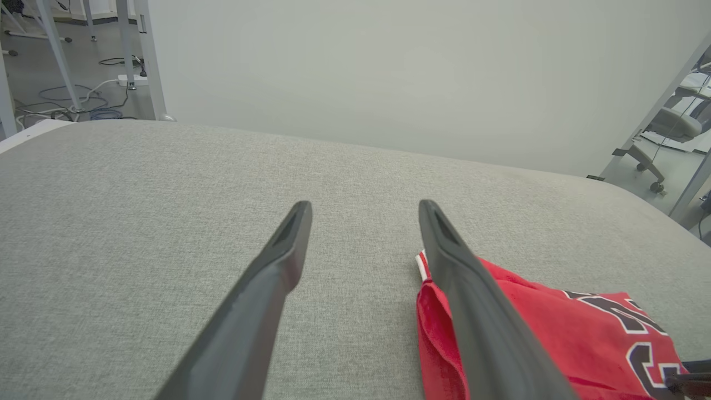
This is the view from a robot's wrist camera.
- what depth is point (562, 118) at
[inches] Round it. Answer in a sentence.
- Seen from the camera, point (562, 118) lies at a depth of 26 inches.
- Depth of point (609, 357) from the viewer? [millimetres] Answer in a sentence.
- Seen from the camera, point (609, 357) lies at a depth of 184 millimetres.
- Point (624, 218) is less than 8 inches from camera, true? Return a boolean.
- False
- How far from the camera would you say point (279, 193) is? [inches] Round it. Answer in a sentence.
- The distance from the camera to point (279, 193) is 12 inches.
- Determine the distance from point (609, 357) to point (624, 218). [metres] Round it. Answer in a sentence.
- The direct distance between point (609, 357) and point (624, 218) works out to 0.36 metres.
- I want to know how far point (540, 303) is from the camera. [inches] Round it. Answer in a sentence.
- From where the picture was taken, point (540, 303) is about 8 inches away.
